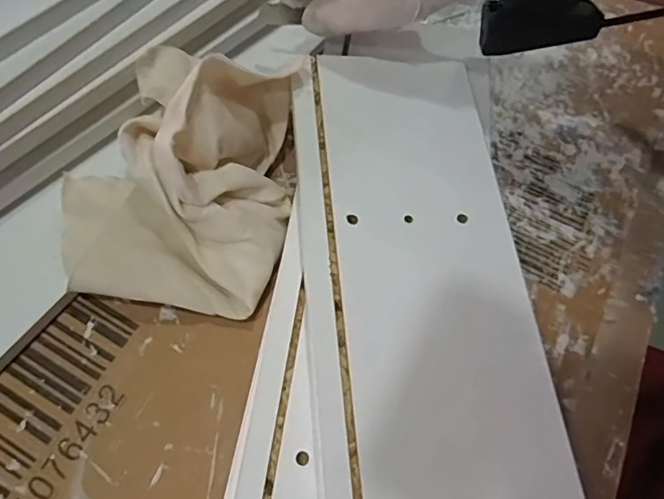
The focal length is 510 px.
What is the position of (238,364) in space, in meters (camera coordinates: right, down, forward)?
(-0.054, 0.067, 0.297)

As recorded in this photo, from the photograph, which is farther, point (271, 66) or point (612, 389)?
point (271, 66)

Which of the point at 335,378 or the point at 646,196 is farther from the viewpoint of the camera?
the point at 646,196

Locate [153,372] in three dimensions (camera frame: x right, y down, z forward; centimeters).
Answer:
(-10.2, 7.0, 29.0)

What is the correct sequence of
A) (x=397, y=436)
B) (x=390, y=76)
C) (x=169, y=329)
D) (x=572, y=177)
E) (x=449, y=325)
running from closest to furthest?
(x=397, y=436) → (x=449, y=325) → (x=169, y=329) → (x=390, y=76) → (x=572, y=177)

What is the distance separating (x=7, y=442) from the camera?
26.6cm

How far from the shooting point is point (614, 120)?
0.407 m

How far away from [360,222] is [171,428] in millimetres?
153

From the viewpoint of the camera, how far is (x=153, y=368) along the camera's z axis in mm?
291

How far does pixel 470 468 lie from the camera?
241mm

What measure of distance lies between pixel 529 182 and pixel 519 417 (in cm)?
18.5

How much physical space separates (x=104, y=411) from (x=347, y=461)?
0.139 meters

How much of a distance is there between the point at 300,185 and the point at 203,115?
6.7 centimetres

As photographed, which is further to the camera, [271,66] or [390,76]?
[271,66]

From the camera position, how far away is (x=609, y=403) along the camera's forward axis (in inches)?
12.35

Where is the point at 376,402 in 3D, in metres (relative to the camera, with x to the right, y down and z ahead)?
(0.021, 0.074, 0.249)

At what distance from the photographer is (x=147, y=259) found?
0.297m

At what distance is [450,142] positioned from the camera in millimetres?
323

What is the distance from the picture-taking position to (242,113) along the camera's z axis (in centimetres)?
31.9

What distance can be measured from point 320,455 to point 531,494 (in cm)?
9.7

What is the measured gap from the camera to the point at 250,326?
308 millimetres

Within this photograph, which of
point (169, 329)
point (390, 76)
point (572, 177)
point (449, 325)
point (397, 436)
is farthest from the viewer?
point (572, 177)

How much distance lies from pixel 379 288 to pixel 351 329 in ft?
0.091
